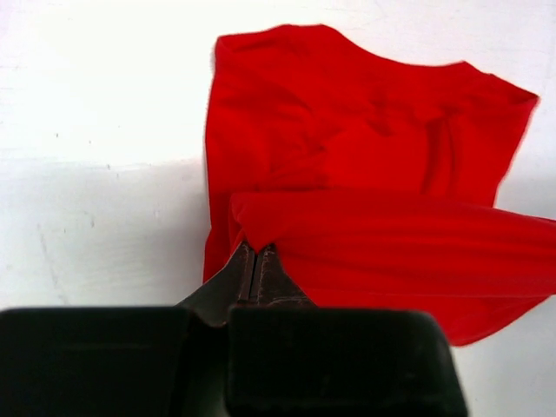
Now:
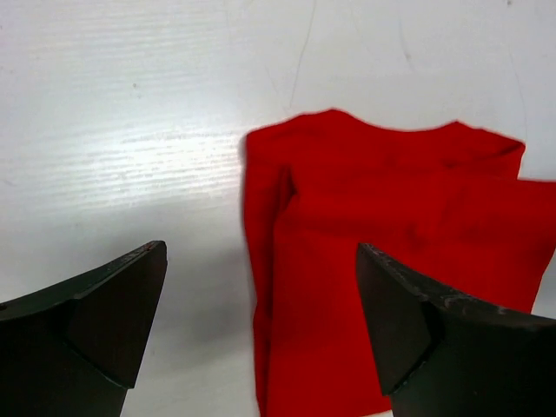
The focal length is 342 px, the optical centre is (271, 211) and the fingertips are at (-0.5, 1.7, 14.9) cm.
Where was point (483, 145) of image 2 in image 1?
[491, 93]
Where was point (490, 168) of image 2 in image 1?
[492, 117]
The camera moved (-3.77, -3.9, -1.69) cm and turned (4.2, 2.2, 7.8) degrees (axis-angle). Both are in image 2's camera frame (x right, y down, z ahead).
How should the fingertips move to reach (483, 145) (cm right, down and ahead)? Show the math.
Same point in image 1: (491, 93)
Lens distortion: small
Corrected for the turn = (491, 93) rotated by (-4.2, -2.2, -7.8) degrees = (452, 96)
Shift in y = 96 - 145 = -49 px
Pixels from centre = 96 - 211 = -115 px
Depth = (focal length * move down - pixels from centre * move ahead) / shift = (342 * (-3.9) - (-115) * (-1.69)) / (-49) = (-1333.8 - 194.35) / (-49) = -1528.15 / (-49) = 31.2 cm
Right of the camera: about 19.6 cm
Down from the camera: about -6.1 cm
From the fingertips = (right, down, depth) - fingertips = (19.6, -6.1, 31.2) - (-0.5, 1.7, 14.9) = (20.1, -7.8, 16.3) cm
Would closing now pinch that exact spot? no
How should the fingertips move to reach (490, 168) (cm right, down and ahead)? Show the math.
Same point in image 1: (492, 117)
Lens distortion: small
Corrected for the turn = (492, 117) rotated by (-4.2, -2.2, -7.8) degrees = (457, 118)
Shift in y = 118 - 168 = -50 px
Pixels from centre = 118 - 211 = -93 px
Depth = (focal length * move down - pixels from centre * move ahead) / shift = (342 * (-3.9) - (-93) * (-1.69)) / (-50) = (-1333.8 - 157.17) / (-50) = -1490.97 / (-50) = 29.8 cm
Right of the camera: about 19.3 cm
Down from the camera: about -3.8 cm
From the fingertips = (right, down, depth) - fingertips = (19.3, -3.8, 29.8) - (-0.5, 1.7, 14.9) = (19.8, -5.5, 14.9) cm
Would closing now pinch that exact spot? no
